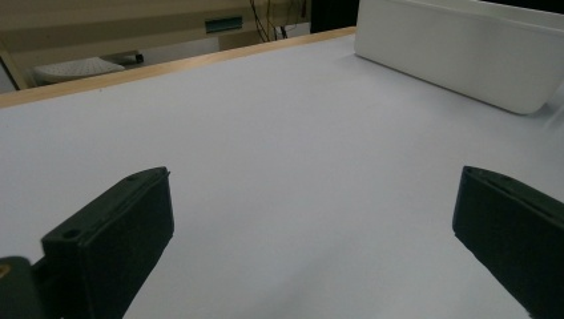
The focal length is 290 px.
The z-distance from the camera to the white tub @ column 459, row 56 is 353 millimeters.
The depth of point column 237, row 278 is 167 millimeters.
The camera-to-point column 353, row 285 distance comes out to 167 millimeters.
